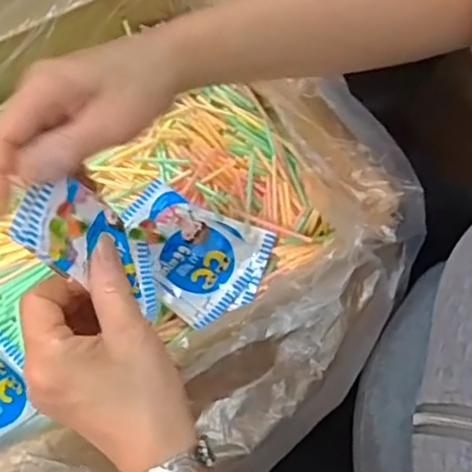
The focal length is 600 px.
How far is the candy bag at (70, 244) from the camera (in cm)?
33.1
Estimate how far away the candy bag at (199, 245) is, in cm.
44.9
